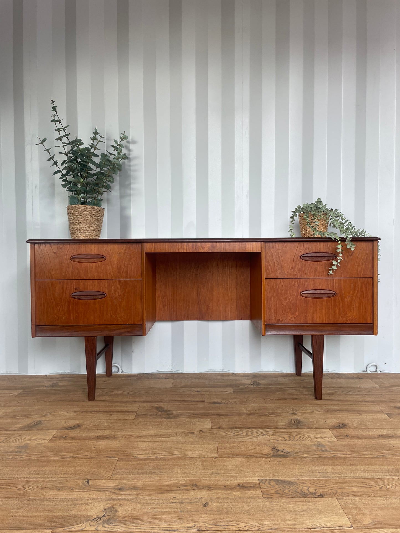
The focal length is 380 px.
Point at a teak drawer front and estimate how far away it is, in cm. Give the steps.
Location: (318, 262)
Edge pixels: (265, 259), (371, 260)
Span in pixels = sqrt((371 - 265)^2 + (260 - 259)^2) = 106 px
True span: about 44.4 cm
Distance = focal length * true span / span in pixels = 380 * 44.4 / 106 = 159.2 cm
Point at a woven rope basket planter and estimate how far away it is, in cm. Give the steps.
Location: (85, 221)
Edge pixels: (66, 212), (101, 227)
Span in pixels = sqrt((101 - 66)^2 + (227 - 212)^2) = 38 px
True span: about 17.2 cm
Distance = focal length * true span / span in pixels = 380 * 17.2 / 38 = 172.0 cm
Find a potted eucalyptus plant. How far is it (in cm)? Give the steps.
Location: (84, 176)
Edge pixels: (53, 100), (92, 238)
Span in pixels = sqrt((92 - 53)^2 + (238 - 100)^2) = 143 px
True span: about 67.7 cm
Distance = focal length * true span / span in pixels = 380 * 67.7 / 143 = 179.9 cm
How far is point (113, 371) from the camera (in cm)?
199.9
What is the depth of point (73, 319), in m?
1.574
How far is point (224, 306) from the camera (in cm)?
196.9
